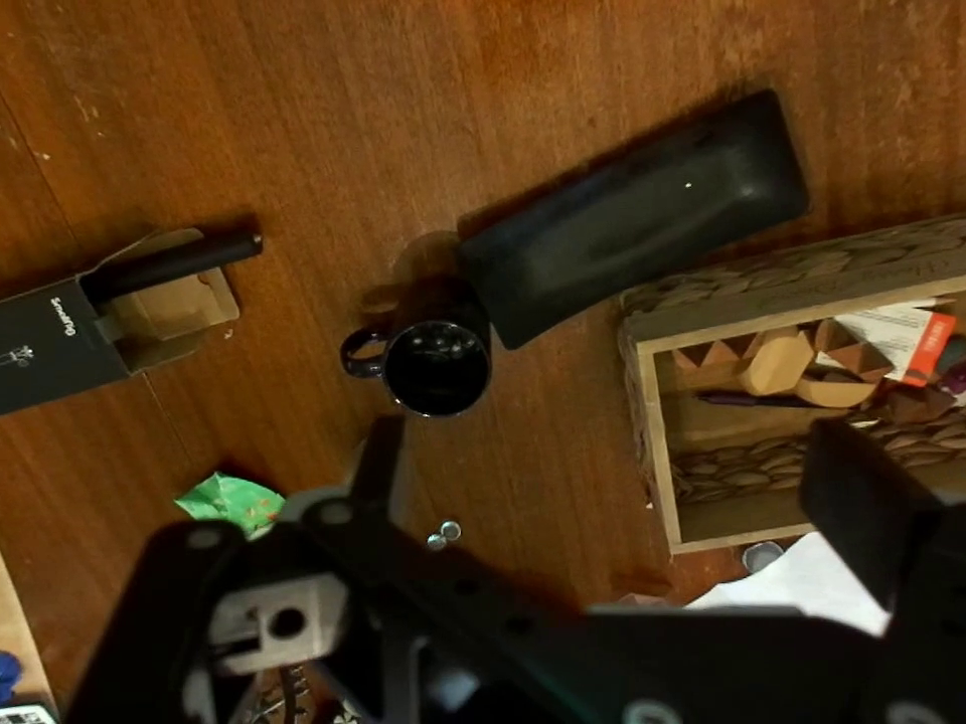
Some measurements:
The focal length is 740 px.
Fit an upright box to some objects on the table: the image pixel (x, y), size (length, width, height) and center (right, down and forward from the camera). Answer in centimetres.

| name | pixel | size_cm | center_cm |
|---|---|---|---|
| black rectangular tray | [645, 213] | [24.9, 9.6, 4.0] | [11.0, -10.7, 57.2] |

